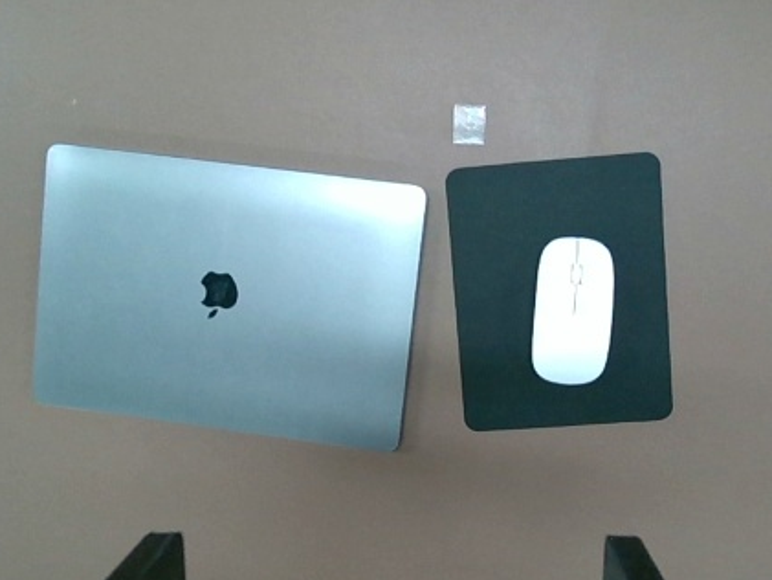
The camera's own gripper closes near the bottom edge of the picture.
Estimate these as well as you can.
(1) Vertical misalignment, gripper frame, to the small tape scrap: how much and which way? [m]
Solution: Approximately 0.150 m up.
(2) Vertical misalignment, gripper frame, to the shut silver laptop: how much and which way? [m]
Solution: Approximately 0.019 m up.
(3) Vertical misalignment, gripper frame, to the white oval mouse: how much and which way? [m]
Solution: Approximately 0.005 m up.
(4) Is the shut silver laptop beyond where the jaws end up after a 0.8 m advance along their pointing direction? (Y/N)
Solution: N
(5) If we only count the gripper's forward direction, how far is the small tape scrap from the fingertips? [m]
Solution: Approx. 0.395 m.
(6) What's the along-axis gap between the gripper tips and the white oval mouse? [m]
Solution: 0.389 m.
